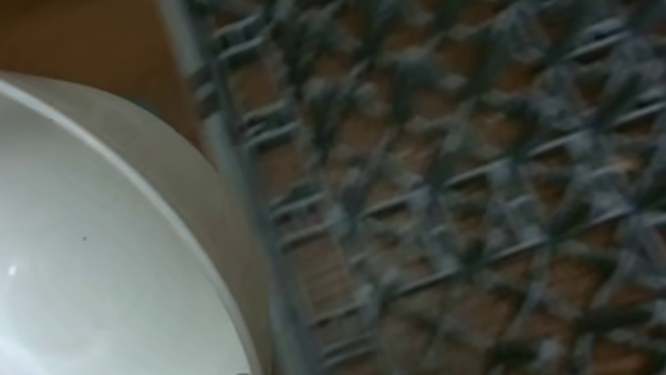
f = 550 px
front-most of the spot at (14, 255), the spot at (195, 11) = the spot at (14, 255)
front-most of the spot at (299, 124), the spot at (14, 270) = the spot at (14, 270)
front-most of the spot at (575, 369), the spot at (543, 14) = the spot at (575, 369)
